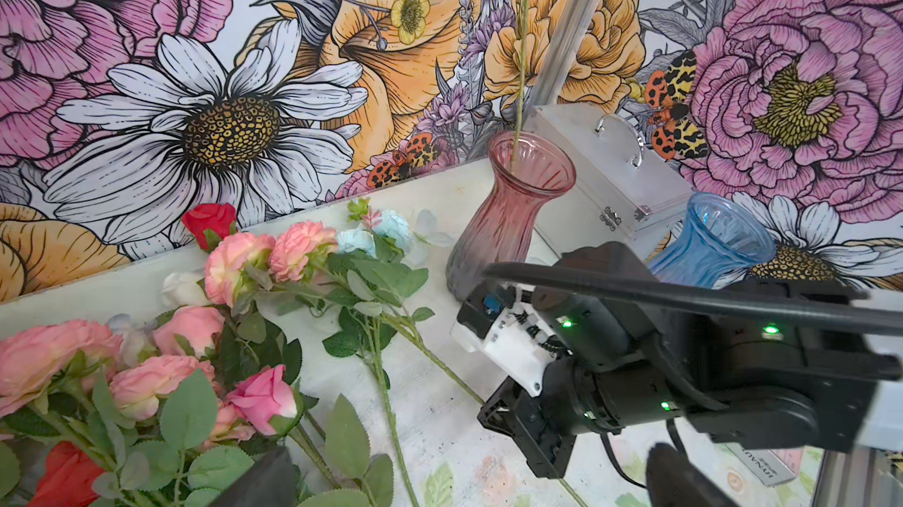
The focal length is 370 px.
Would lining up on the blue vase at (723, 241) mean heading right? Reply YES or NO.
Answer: YES.
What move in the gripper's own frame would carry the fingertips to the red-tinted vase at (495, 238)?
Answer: It's 0.9 inches to the right, 3.4 inches down and 13.3 inches forward.
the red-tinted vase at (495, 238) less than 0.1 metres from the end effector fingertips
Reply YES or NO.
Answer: NO.
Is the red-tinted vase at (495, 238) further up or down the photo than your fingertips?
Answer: The red-tinted vase at (495, 238) is further up in the photo.
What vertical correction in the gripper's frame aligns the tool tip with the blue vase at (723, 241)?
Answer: In the tool frame, the vertical correction needed to align with the blue vase at (723, 241) is 3.1 inches down.
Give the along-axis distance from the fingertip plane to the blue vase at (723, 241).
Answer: Still 12.4 inches.
